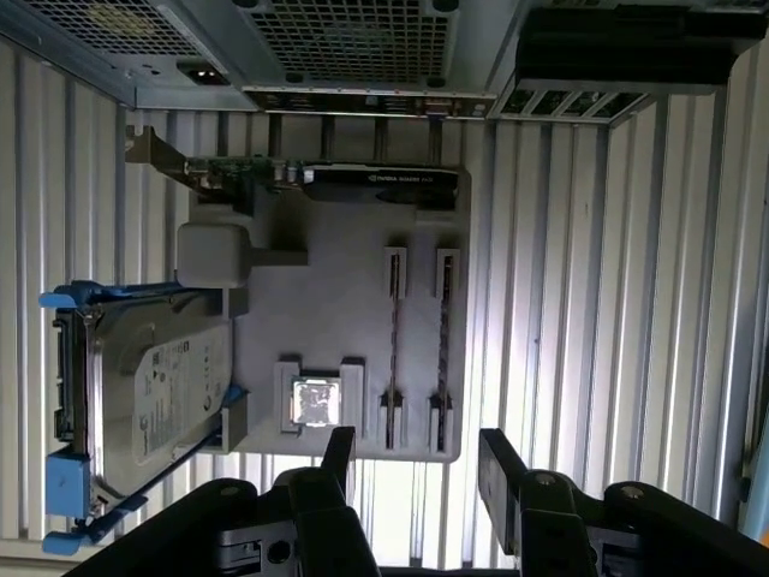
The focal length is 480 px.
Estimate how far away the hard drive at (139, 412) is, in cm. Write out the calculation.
Actual size ≈ 10.1 cm
Endpoints: (135, 494), (145, 293)
Apparent size = sqrt((145 - 135)^2 + (494 - 293)^2) = 201 px
Distance from the camera = focal length * actual size / apparent size = 480 * 10.1 / 201 = 24.1 cm
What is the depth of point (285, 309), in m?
0.347
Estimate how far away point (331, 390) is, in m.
0.340
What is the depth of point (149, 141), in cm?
22.7
